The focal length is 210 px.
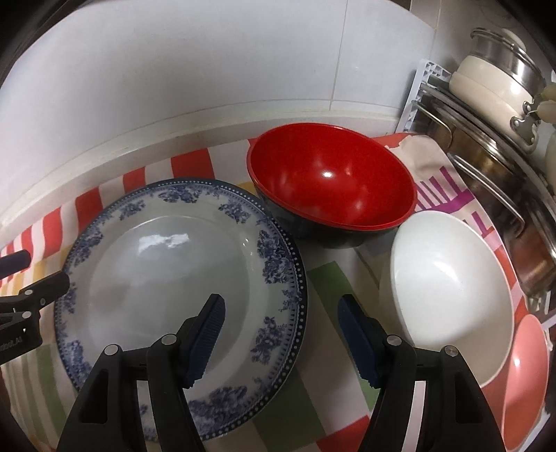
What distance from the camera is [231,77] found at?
177 mm

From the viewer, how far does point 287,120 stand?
23.1 cm

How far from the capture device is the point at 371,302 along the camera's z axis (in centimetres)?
14.6

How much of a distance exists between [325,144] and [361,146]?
3.3 centimetres

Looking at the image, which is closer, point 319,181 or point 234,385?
point 234,385

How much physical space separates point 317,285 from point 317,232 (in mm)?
51

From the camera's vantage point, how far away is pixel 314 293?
14.8 centimetres

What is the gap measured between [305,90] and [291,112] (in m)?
0.036

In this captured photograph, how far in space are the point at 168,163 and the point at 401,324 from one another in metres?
0.242

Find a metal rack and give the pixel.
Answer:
(486, 181)

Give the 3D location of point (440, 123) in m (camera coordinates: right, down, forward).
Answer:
(0.207, -0.151, 0.189)

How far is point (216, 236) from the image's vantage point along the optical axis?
6.69 inches

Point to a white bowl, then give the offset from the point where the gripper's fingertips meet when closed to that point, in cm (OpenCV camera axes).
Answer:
(448, 278), offset (14.2, -0.3, 1.1)

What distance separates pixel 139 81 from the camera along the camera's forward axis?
5.34 inches

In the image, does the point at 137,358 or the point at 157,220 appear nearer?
the point at 137,358

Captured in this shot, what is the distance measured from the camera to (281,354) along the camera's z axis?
0.364ft

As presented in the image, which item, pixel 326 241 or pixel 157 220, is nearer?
pixel 326 241

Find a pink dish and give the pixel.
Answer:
[524, 365]

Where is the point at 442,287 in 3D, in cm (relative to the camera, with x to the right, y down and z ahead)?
(13.6, 4.1, 14.0)

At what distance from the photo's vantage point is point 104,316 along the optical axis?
11.7cm
